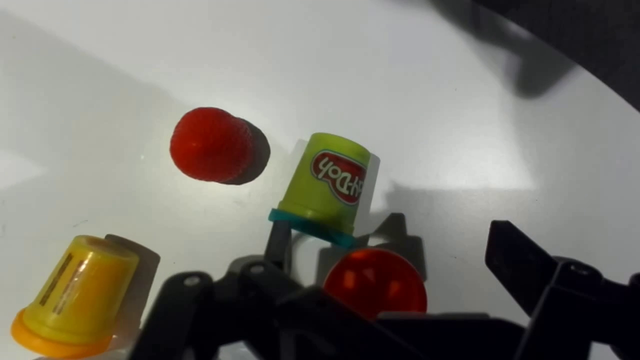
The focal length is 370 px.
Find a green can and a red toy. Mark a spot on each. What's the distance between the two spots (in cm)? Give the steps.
Green can: at (318, 204), depth ≈ 19.0 cm
Red toy: at (212, 146), depth ≈ 19.2 cm
Gap across the image ≈ 6.3 cm
Depth gap = 19.2 − 19.0 = 0.2 cm
Distance = √(gap across the image² + depth gap²) = √(6.3² + 0.2²) = 6.3 cm
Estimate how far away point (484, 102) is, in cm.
23.3
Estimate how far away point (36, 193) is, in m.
0.24
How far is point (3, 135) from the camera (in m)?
0.24
